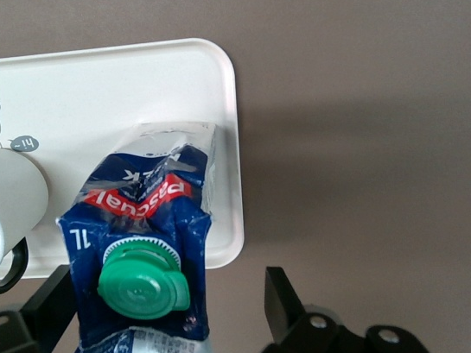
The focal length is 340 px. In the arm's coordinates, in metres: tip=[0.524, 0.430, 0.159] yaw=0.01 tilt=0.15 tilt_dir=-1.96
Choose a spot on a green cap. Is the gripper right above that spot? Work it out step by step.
Green cap: pixel (143, 285)
Spot straight below the gripper: (174, 276)
Gap right in the picture ~ -0.007 m
Gap up in the picture ~ 0.020 m, after correcting for the viewing angle (in raw pixels, the point is below the landing spot)
Picture right, in the arm's axes = (cos(yaw), sin(yaw)) = (cos(0.01), sin(0.01)) = (1.000, 0.010)
Picture up, in the arm's axes = (-sin(yaw), cos(yaw)) = (-0.010, 1.000)
Move = gap right * picture right + gap up * picture up = -0.007 * (1.000, 0.010) + 0.020 * (-0.010, 1.000) = (-0.007, 0.020) m
Target = tip + move = (0.524, 0.430) + (-0.007, 0.020) = (0.517, 0.450) m
Distance to move = sqrt((-0.007)**2 + 0.020**2) = 0.021 m
Lined up (within 0.02 m)? 0.021 >= 0.02, so no
